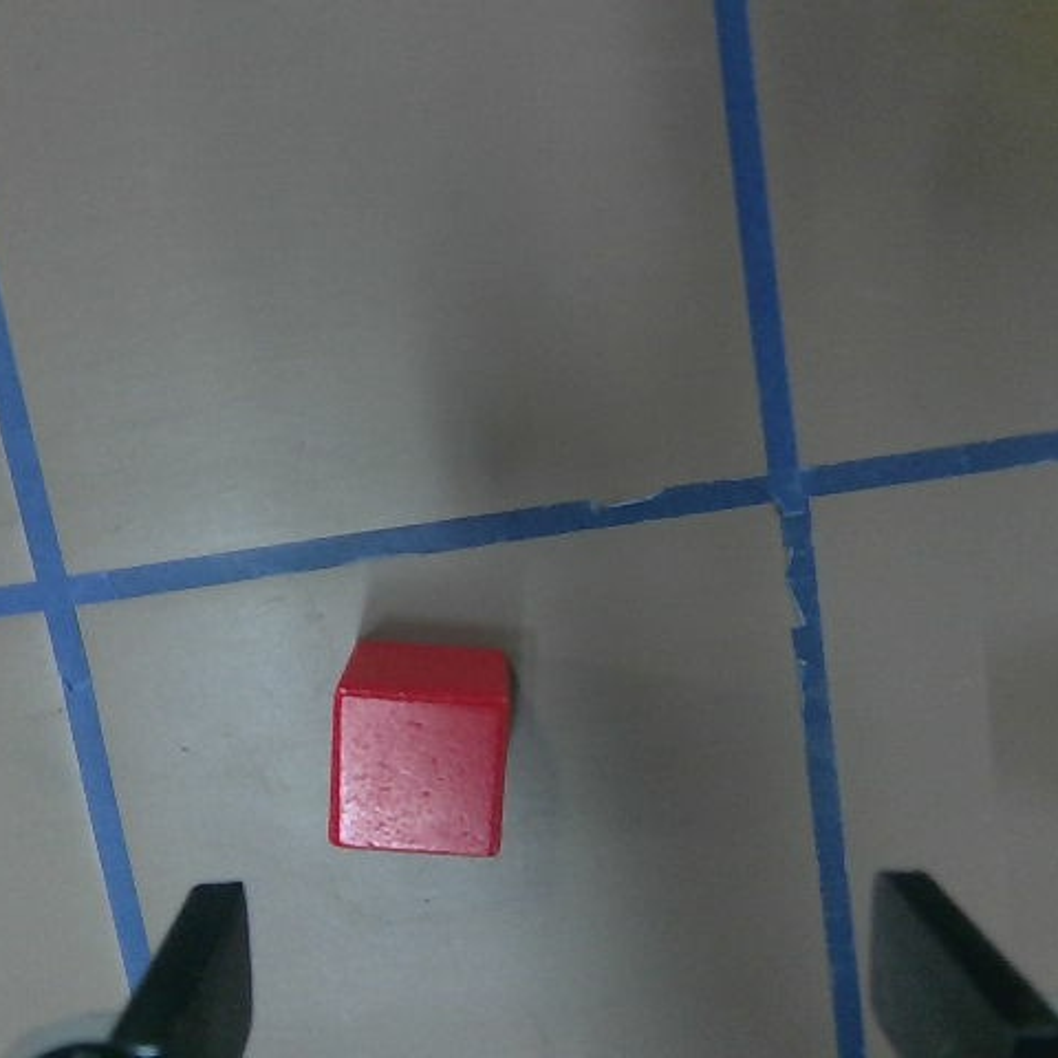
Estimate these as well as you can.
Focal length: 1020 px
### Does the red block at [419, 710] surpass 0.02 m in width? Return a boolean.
True

